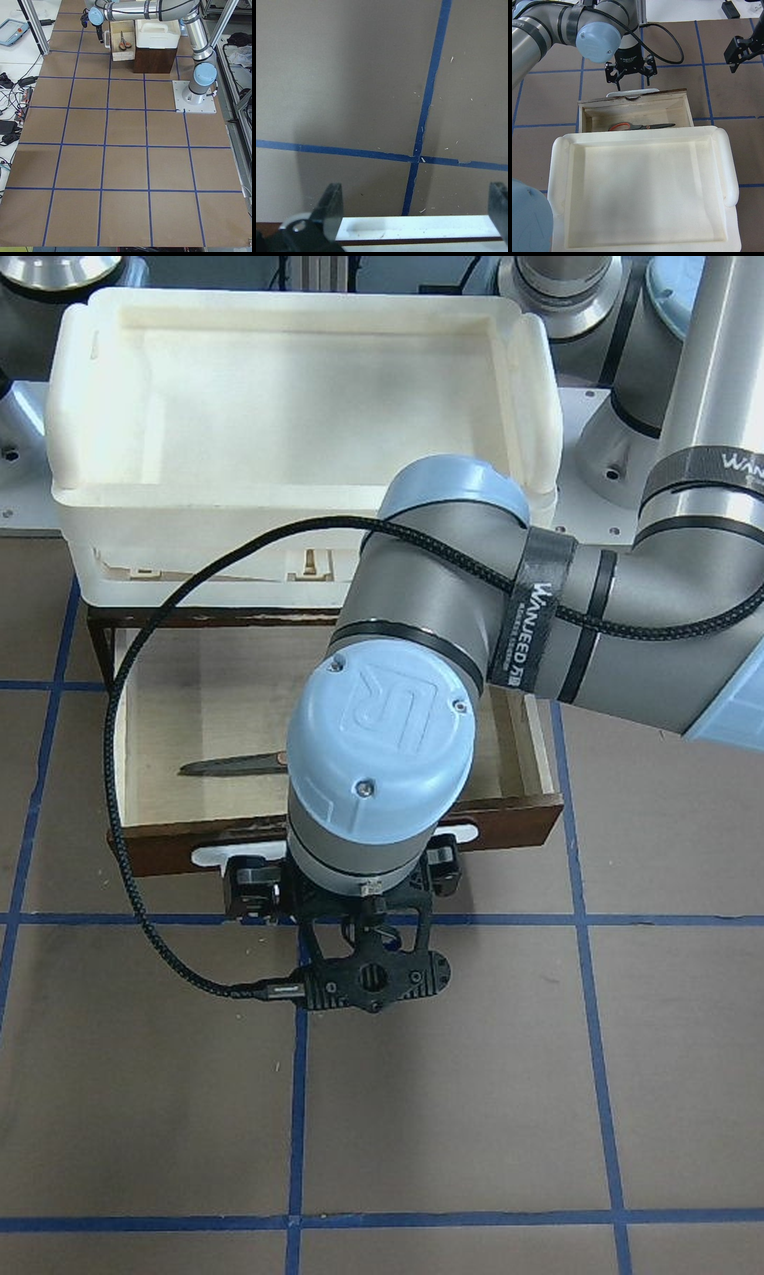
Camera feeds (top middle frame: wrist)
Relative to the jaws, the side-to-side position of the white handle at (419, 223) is 0.005 metres to the right.
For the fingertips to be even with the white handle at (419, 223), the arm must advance 0.019 metres.
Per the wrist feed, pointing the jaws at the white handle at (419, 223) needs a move down.
